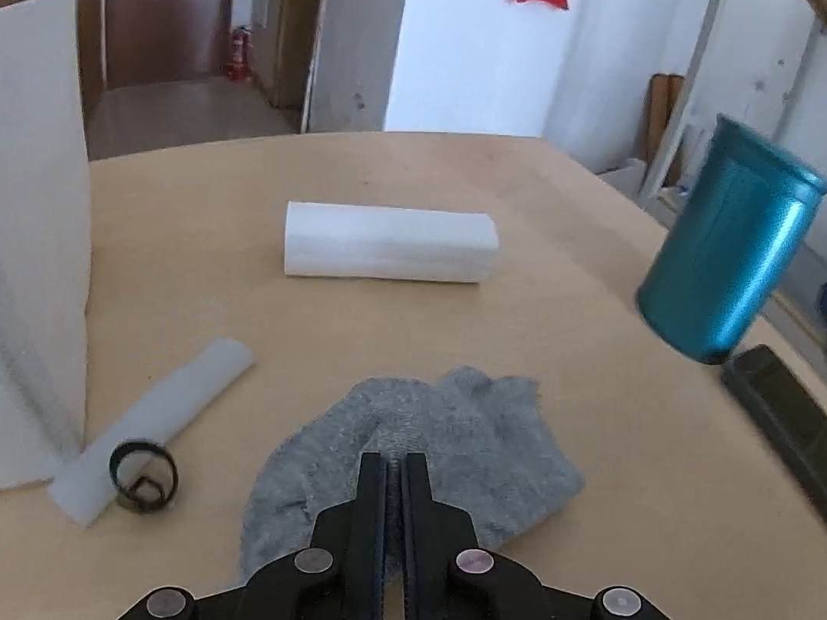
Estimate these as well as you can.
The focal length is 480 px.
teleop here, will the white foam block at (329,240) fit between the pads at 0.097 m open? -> yep
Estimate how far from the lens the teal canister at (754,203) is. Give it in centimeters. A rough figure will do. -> 20 cm
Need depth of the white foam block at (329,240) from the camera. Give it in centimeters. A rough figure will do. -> 24 cm
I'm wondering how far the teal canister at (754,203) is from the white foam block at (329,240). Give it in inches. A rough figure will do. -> 9 in
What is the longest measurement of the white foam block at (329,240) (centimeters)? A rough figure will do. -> 11 cm
